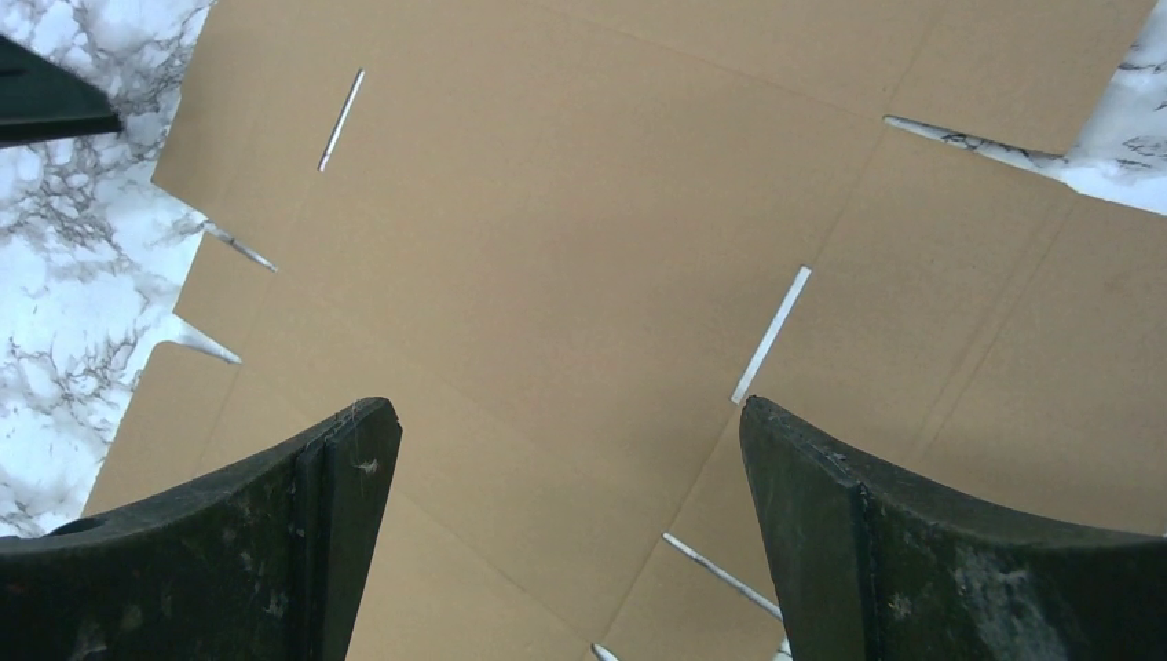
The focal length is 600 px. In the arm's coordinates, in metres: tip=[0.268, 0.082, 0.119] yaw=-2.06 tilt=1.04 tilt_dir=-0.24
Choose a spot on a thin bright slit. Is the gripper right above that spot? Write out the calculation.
Thin bright slit: at (804, 269)
Spot straight below the gripper: (675, 406)
Offset right in the picture: about 0.053 m
Offset up in the picture: about 0.052 m
Picture right, in the arm's axes = (cos(yaw), sin(yaw)) = (cos(-2.06), sin(-2.06)) = (-0.470, -0.883)
Picture up, in the arm's axes = (-sin(yaw), cos(yaw)) = (0.883, -0.470)
Move = offset right * picture right + offset up * picture up = 0.053 * (-0.470, -0.883) + 0.052 * (0.883, -0.470) = (0.021, -0.071) m
Goal = tip + move = (0.268, 0.082) + (0.021, -0.071) = (0.289, 0.011) m
Length of the move = sqrt(0.021^2 + (-0.071)^2) = 0.074 m
Lined up (within 0.02 m)? 0.074 >= 0.02, so no
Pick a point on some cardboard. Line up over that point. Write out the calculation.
Cardboard: at (602, 161)
Spot straight below the gripper: (675, 406)
Offset right in the picture: about -0.029 m
Offset up in the picture: about 0.108 m
Picture right, in the arm's axes = (cos(yaw), sin(yaw)) = (cos(-2.06), sin(-2.06)) = (-0.470, -0.883)
Picture up, in the arm's axes = (-sin(yaw), cos(yaw)) = (0.883, -0.470)
Move = offset right * picture right + offset up * picture up = -0.029 * (-0.470, -0.883) + 0.108 * (0.883, -0.470) = (0.109, -0.025) m
Goal = tip + move = (0.268, 0.082) + (0.109, -0.025) = (0.377, 0.057) m
Length of the move = sqrt(0.109^2 + (-0.025)^2) = 0.112 m
Lined up to begin with (within 0.02 m)? 0.112 >= 0.02, so no
